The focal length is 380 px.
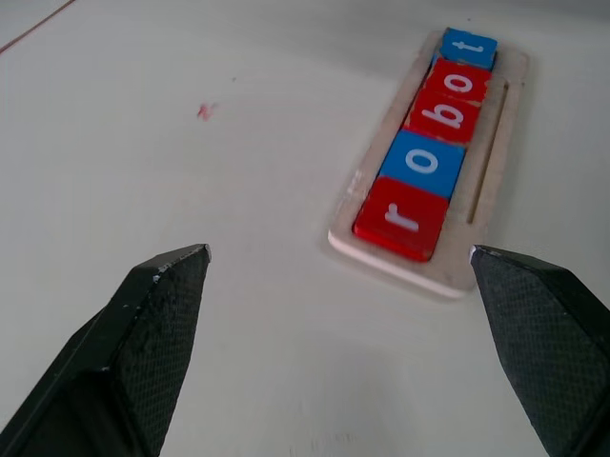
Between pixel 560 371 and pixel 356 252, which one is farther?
pixel 356 252

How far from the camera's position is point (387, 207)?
151mm

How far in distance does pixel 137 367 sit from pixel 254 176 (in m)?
0.113

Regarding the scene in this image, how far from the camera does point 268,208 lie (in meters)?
0.157

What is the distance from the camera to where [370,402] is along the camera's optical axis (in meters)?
0.123

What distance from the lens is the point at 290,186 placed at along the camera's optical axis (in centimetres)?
16.2

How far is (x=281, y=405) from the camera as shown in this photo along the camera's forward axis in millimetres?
117

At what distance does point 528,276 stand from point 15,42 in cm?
27.2

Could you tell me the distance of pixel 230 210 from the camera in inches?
6.16

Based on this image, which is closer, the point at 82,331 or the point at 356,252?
the point at 82,331

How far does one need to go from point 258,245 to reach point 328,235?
0.091 ft

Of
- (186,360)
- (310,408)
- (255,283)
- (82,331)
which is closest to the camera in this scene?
(82,331)

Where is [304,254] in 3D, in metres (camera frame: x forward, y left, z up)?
(0.146, 0.000, -0.010)

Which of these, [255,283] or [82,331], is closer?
[82,331]

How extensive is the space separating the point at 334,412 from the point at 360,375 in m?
0.015

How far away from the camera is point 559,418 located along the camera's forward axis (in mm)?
68

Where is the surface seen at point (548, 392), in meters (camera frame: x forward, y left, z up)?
(0.071, -0.046, -0.031)

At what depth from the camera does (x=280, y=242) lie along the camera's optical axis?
0.149 metres

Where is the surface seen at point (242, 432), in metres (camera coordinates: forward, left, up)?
(0.111, 0.019, -0.060)

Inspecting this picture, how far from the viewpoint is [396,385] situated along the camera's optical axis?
126mm

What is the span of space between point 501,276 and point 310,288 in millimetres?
69

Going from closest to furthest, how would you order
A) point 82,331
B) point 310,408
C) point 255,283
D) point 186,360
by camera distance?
point 82,331 → point 186,360 → point 310,408 → point 255,283
